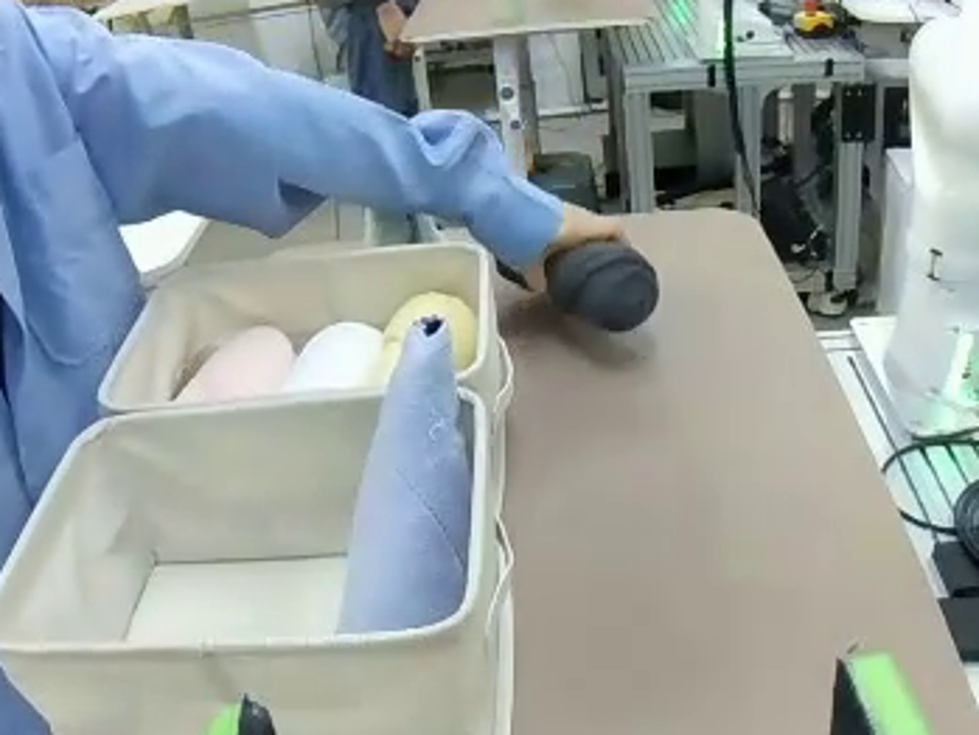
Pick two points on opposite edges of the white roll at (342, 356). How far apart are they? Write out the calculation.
Real size ≈ 6.8 cm
Opposite edges: (299, 360), (380, 354)
Apparent size = √((380 - 299)² + (360 - 354)²) = 81 px
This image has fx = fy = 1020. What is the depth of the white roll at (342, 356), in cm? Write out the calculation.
Distance = focal length × real size / apparent size = 1020 × 6.8 / 81 = 85.6 cm
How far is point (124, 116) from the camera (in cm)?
74.1
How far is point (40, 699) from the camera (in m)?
0.526
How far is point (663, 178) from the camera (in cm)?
328.5
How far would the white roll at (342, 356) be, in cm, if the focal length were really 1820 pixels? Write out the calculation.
Distance = focal length × real size / apparent size = 1820 × 6.8 / 81 = 152.8 cm
